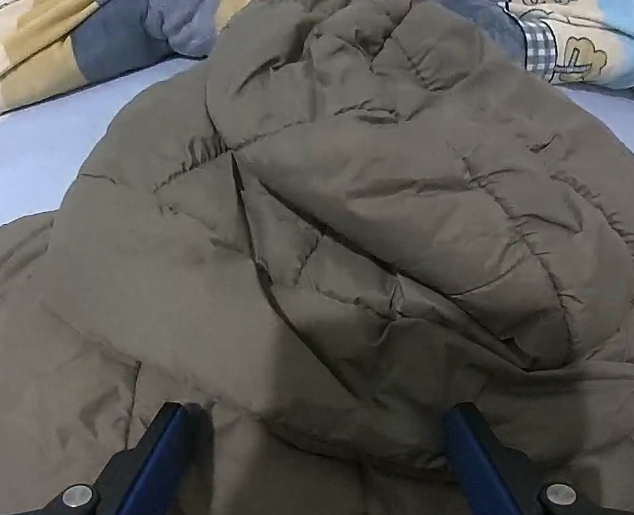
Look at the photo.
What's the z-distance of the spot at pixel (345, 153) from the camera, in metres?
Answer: 0.121 m
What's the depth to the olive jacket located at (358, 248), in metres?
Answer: 0.130 m
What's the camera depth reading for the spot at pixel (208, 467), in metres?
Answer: 0.102 m
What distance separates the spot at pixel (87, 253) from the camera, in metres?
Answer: 0.132 m
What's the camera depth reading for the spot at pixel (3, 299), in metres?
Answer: 0.148 m
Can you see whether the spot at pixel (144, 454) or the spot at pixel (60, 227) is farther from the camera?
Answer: the spot at pixel (60, 227)
